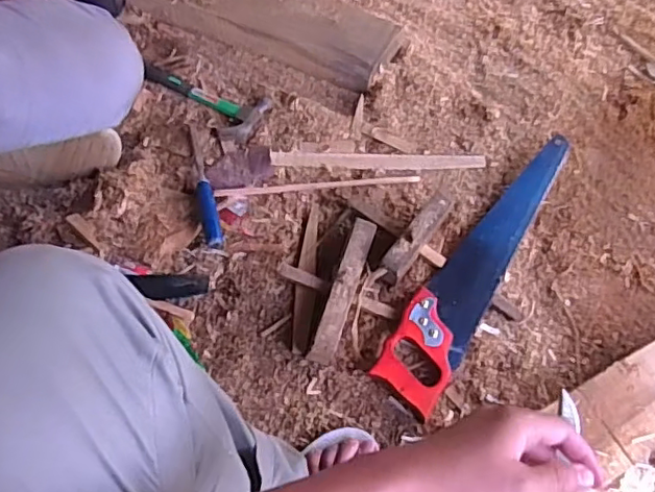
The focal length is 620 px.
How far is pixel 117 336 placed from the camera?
38.9 cm

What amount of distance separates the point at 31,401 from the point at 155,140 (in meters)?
0.64

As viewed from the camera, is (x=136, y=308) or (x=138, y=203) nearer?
(x=136, y=308)

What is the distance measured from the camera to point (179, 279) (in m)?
0.83

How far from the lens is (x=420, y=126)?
3.093 feet

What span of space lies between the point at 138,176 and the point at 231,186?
133 millimetres

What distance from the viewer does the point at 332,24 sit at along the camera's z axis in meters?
0.98

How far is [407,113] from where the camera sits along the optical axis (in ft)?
3.13

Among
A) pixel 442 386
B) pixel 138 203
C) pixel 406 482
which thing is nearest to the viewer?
pixel 406 482

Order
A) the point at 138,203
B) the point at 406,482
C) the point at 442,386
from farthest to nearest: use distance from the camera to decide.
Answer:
the point at 138,203
the point at 442,386
the point at 406,482

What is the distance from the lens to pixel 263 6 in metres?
1.00

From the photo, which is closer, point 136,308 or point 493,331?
point 136,308

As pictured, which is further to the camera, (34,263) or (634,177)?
(634,177)

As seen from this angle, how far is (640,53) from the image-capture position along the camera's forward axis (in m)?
1.00

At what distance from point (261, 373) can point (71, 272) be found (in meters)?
0.43

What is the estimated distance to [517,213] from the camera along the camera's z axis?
2.782 ft

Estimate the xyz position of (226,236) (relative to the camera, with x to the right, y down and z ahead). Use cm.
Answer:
(-13.8, -1.4, 85.3)

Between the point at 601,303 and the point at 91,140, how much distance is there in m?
0.72

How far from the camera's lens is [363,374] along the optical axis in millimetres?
783

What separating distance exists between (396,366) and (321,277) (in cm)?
15.7

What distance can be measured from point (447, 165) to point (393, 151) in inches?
3.21

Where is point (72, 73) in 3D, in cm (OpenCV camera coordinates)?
(-30.1, -20.4, 73.7)

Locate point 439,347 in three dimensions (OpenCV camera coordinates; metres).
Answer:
(0.138, 0.126, 0.771)
